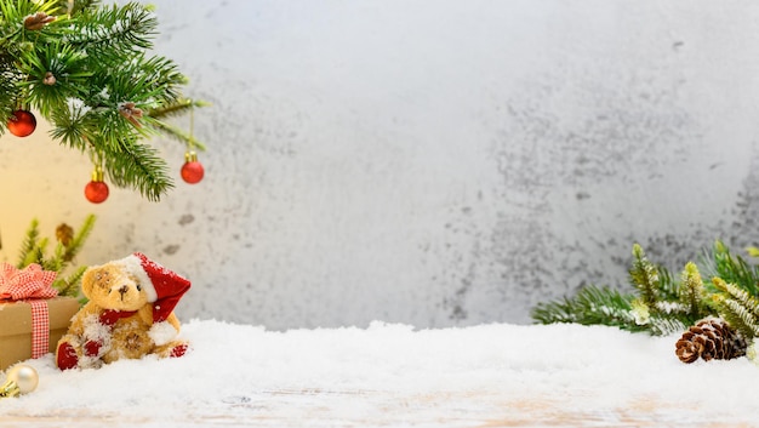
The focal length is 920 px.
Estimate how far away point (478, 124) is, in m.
1.18
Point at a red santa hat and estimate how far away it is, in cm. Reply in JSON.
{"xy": [157, 284], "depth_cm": 86.6}
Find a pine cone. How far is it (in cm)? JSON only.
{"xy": [711, 342], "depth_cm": 85.1}
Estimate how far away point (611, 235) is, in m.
1.18
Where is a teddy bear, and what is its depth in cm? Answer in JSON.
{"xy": [124, 314], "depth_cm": 86.7}
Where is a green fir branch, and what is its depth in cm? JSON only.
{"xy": [589, 308], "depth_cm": 102.8}
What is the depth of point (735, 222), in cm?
118.0
